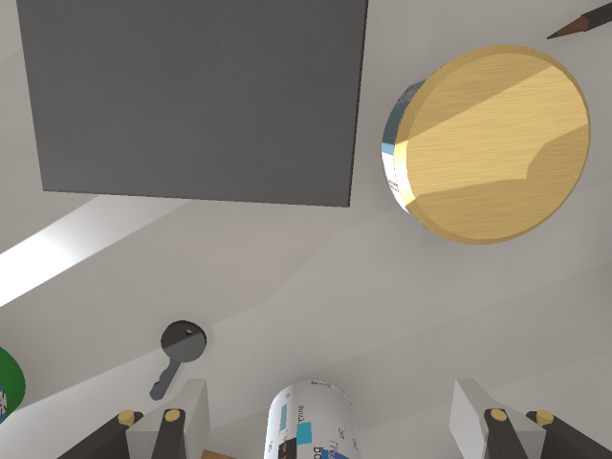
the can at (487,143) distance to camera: 15 centimeters.
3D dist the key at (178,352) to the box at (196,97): 17 centimeters.
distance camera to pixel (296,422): 19 centimeters.
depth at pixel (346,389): 23 centimeters.
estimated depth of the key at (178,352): 21 centimeters.
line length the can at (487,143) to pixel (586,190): 9 centimeters.
